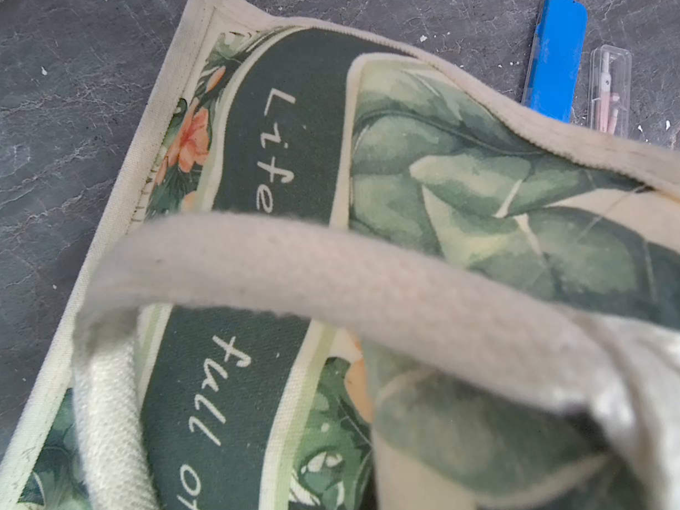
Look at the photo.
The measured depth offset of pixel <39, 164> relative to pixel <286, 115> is 135 millimetres.
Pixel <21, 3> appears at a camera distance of 259 millimetres.
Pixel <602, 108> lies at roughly 340 millimetres from the camera.
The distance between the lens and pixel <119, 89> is 273 millimetres.
